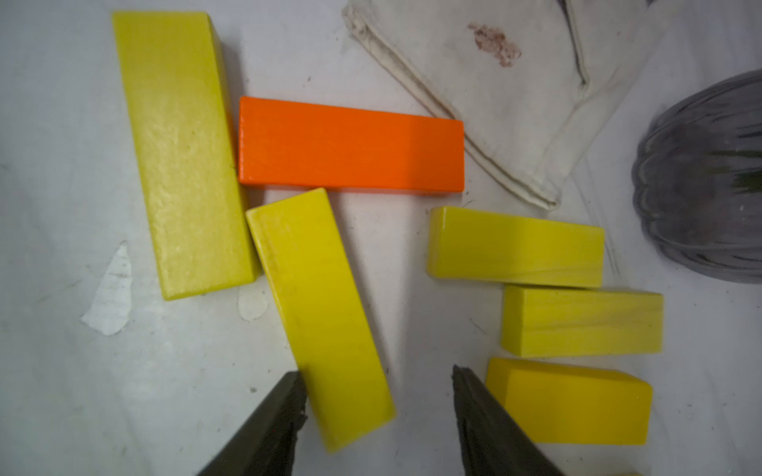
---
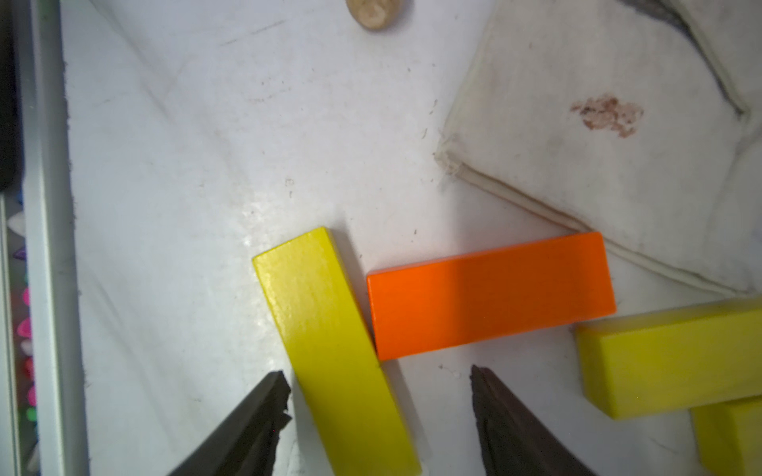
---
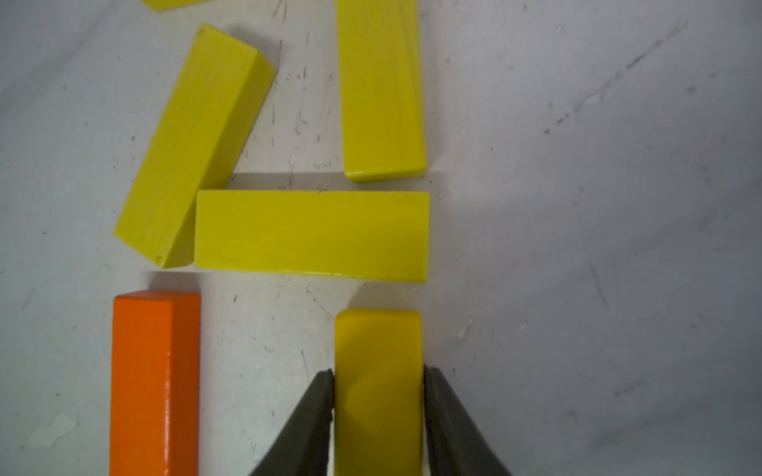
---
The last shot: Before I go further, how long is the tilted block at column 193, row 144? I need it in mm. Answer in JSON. {"value_mm": 89}
